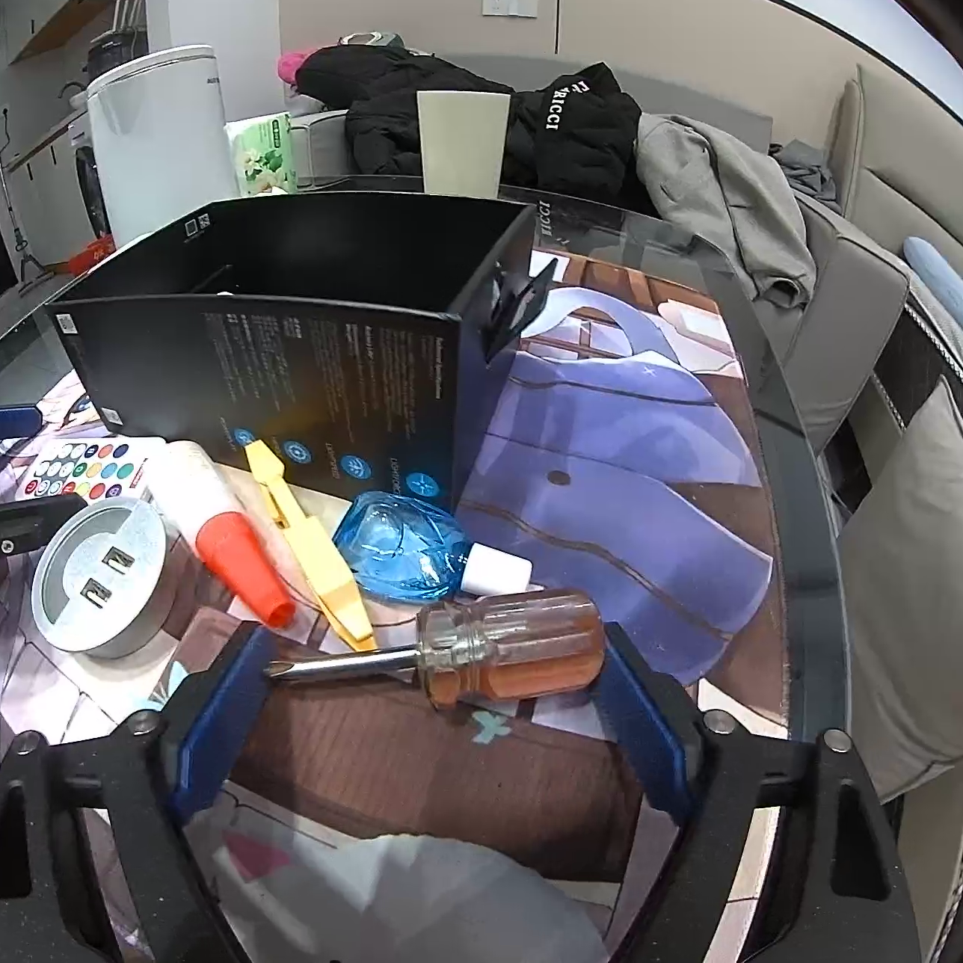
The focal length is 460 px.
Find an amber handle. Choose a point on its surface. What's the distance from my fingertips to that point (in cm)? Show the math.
Where the fingertips would meet: pixel (434, 635), depth: about 12.9 cm
Amber handle: pixel (484, 652), depth: about 9.8 cm
Ahead = object depth - fingertip depth = 9.8 - 12.9 = -3.1 cm
Right of the fingertips: about 1.1 cm
Down from the fingertips: about -0.5 cm
Straight-line distance = sqrt(ahead^2 + right^2 + down^2) = sqrt((-3.1)^2 + 1.1^2 + (-0.5)^2) = 3.3 cm
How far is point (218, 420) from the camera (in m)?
0.145
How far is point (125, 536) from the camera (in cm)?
12.4
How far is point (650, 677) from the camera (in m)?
0.085
